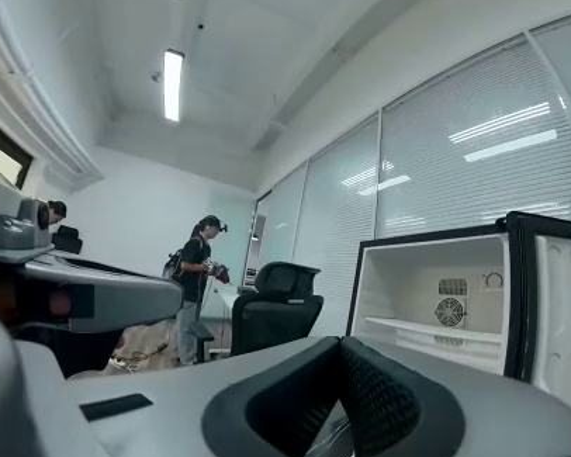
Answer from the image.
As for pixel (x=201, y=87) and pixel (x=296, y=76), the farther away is pixel (x=201, y=87).
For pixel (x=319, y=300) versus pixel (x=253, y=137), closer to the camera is pixel (x=319, y=300).
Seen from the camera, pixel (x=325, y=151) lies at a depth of 209cm.
